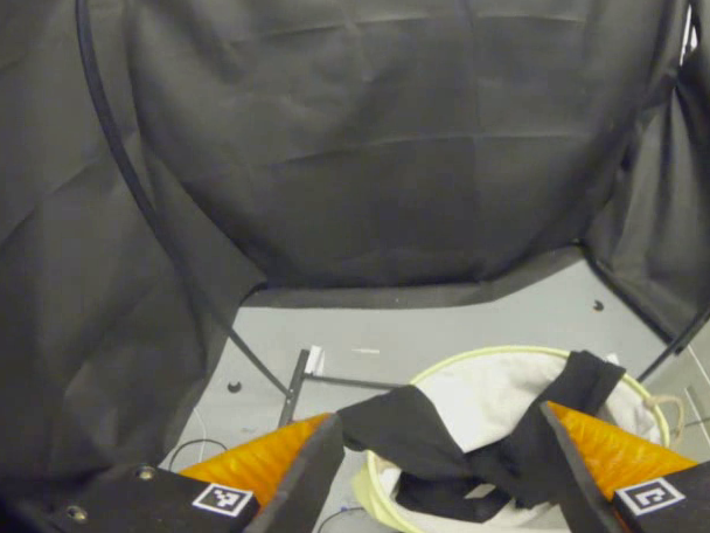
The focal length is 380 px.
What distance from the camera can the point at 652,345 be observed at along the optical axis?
3.046 ft

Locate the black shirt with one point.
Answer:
(499,471)

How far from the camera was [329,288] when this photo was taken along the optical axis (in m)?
1.375

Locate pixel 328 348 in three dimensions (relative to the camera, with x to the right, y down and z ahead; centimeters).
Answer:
(-9.5, 31.0, 121.5)

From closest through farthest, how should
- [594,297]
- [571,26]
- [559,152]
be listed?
[571,26], [559,152], [594,297]

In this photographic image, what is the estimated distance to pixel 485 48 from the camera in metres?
0.775

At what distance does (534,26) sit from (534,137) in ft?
1.247

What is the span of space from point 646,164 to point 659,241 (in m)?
0.312

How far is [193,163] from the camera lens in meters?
0.985

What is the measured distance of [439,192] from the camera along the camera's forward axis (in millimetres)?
1068

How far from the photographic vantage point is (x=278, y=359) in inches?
47.76

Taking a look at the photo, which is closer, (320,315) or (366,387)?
(366,387)

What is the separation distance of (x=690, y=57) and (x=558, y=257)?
40.08 inches

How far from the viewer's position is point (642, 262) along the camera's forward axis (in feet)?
3.365

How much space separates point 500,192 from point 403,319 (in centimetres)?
57.6

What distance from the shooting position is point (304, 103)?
892mm

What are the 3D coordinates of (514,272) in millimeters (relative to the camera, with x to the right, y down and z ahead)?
(590, 35, 1297)

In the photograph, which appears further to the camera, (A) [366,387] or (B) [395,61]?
(A) [366,387]
